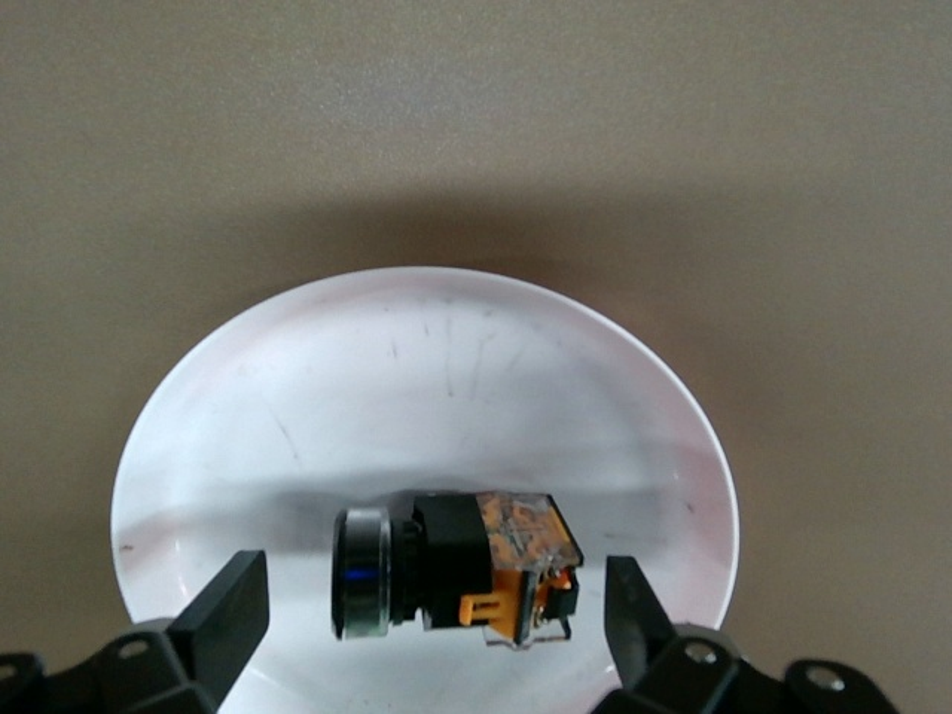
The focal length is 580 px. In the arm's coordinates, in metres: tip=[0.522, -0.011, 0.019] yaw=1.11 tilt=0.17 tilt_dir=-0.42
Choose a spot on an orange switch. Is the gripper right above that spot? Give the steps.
Orange switch: pixel (454, 573)
Spot straight below the gripper: (441, 569)
Gap right in the picture ≈ 0.003 m
Gap up in the picture ≈ 0.005 m
Picture right, in the arm's axes = (cos(yaw), sin(yaw)) = (cos(1.11), sin(1.11)) = (0.445, 0.896)
Picture up, in the arm's axes = (-sin(yaw), cos(yaw)) = (-0.896, 0.445)
Move = gap right · picture right + gap up · picture up = 0.003 · (0.445, 0.896) + 0.005 · (-0.896, 0.445) = (-0.003, 0.005) m
New position = tip + move = (0.522, -0.011) + (-0.003, 0.005) = (0.519, -0.006) m
Length of the move = √((-0.003)² + 0.005²) = 0.006 m
Lined up (within 0.02 m)? 0.006 < 0.02, so yes
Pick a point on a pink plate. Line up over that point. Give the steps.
Pink plate: pixel (430, 374)
Spot straight below the gripper: (441, 569)
Gap right in the picture ≈ -0.003 m
Gap up in the picture ≈ 0.052 m
Picture right, in the arm's axes = (cos(yaw), sin(yaw)) = (cos(1.11), sin(1.11)) = (0.445, 0.896)
Picture up, in the arm's axes = (-sin(yaw), cos(yaw)) = (-0.896, 0.445)
Move = gap right · picture right + gap up · picture up = -0.003 · (0.445, 0.896) + 0.052 · (-0.896, 0.445) = (-0.048, 0.020) m
New position = tip + move = (0.522, -0.011) + (-0.048, 0.020) = (0.474, 0.009) m
Length of the move = √((-0.048)² + 0.020²) = 0.052 m
Already lined up (within 0.02 m)? 0.052 ≥ 0.02, so no
